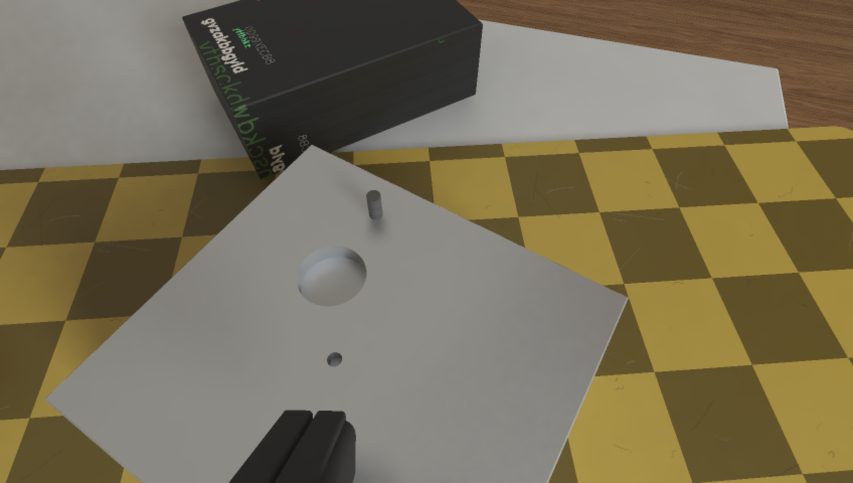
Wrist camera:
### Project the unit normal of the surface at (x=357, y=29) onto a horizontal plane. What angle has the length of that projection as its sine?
0 deg

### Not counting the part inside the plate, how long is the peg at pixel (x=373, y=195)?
0.4 in

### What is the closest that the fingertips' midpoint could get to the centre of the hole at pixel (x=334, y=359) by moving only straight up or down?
1.2 in

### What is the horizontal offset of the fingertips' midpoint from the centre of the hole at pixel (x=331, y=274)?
2.4 in

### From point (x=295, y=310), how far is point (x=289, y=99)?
4.5 in

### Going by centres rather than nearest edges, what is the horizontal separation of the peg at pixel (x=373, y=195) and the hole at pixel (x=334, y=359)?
2.2 in

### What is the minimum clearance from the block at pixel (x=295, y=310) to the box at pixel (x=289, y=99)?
1.6 in

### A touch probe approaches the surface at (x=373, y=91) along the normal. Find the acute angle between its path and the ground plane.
0 deg

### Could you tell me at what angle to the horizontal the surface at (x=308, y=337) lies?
0 deg

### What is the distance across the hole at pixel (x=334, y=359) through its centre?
0.2 in

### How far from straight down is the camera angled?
34 deg

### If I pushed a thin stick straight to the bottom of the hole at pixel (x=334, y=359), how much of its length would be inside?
0.2 in

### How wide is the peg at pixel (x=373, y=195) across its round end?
0.2 in

